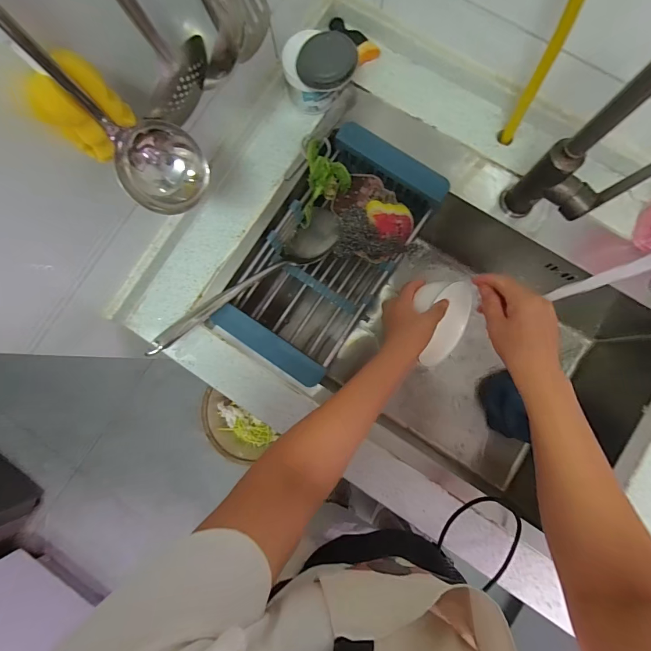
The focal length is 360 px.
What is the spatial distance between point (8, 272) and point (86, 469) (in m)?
1.154

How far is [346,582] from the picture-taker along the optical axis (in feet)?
0.901

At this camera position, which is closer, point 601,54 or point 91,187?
point 601,54

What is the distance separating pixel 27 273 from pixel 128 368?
3.193ft

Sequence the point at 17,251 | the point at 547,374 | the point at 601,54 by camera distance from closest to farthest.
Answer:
the point at 547,374 < the point at 601,54 < the point at 17,251

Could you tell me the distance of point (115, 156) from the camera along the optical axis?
333 mm

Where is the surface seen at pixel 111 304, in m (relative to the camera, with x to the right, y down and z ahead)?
(-0.301, -0.029, 0.502)

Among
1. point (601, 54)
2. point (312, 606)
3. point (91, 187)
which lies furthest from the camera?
point (91, 187)

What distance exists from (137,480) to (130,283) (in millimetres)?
1251

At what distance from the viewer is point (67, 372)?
124.0cm

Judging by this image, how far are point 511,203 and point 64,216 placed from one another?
0.648m

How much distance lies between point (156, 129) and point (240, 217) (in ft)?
0.741

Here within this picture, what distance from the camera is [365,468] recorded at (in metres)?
0.513

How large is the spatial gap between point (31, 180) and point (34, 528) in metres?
1.358

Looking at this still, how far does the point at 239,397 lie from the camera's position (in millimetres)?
524

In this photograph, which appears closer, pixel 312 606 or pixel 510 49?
pixel 312 606

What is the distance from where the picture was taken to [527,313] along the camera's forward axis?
0.376m

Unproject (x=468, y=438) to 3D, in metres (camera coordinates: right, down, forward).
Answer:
(0.276, 0.217, 0.686)

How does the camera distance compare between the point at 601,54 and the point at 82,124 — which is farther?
the point at 601,54

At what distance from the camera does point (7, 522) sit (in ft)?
3.904

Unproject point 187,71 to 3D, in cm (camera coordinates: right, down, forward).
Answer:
(-12.9, -23.8, 33.4)

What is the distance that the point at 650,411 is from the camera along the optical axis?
0.495 m

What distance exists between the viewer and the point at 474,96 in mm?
553
